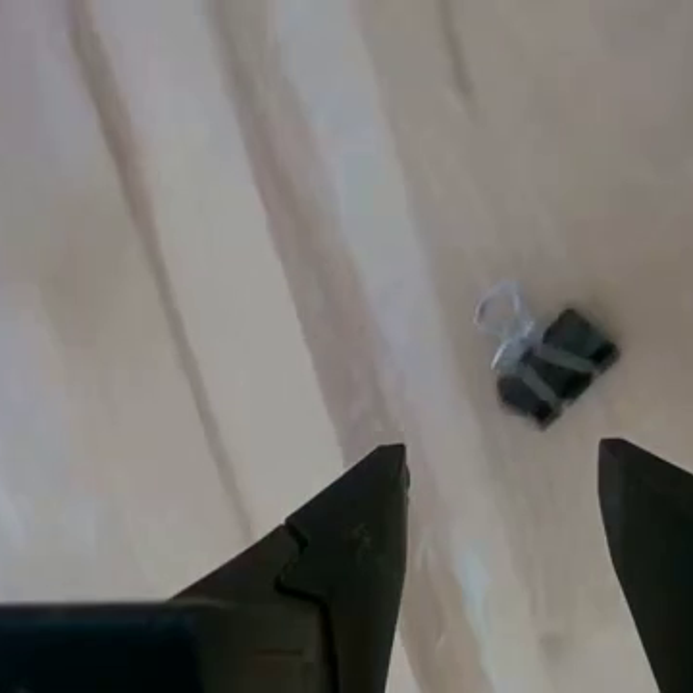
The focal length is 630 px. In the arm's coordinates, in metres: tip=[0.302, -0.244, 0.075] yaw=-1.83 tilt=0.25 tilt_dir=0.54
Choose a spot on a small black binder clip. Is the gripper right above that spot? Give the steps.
Small black binder clip: at (551, 362)
Spot straight below the gripper: (521, 377)
Error right in the picture ≈ 0.008 m
Error up in the picture ≈ 0.004 m
Picture right, in the arm's axes = (cos(yaw), sin(yaw)) = (cos(-1.83), sin(-1.83)) = (-0.256, -0.967)
Picture up, in the arm's axes = (-sin(yaw), cos(yaw)) = (0.967, -0.256)
Move = error right * picture right + error up * picture up = 0.008 * (-0.256, -0.967) + 0.004 * (0.967, -0.256) = (0.002, -0.009) m
Goal = tip + move = (0.302, -0.244) + (0.002, -0.009) = (0.304, -0.253) m
Distance to move = sqrt(0.002^2 + (-0.009)^2) = 0.009 m
Lined up (within 0.02 m)? 0.009 < 0.02, so yes
